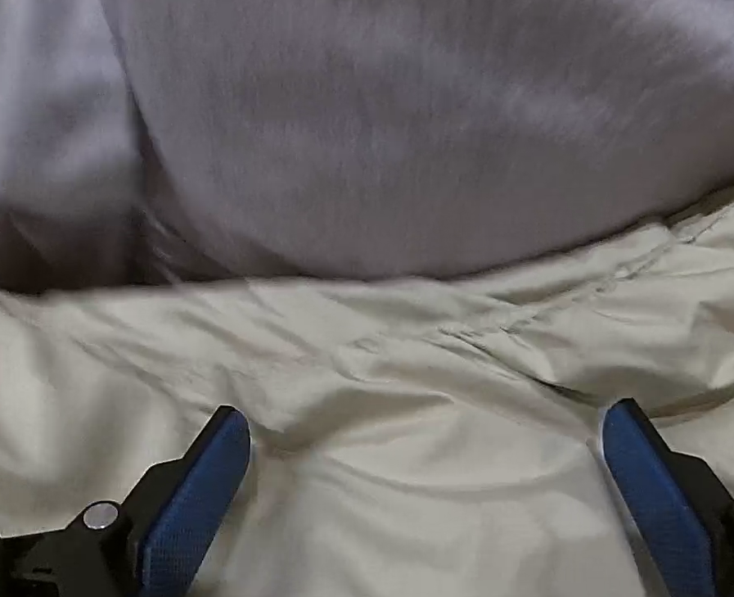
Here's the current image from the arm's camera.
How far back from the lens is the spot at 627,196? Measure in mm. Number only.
120

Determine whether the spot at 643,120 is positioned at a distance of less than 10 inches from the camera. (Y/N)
Y

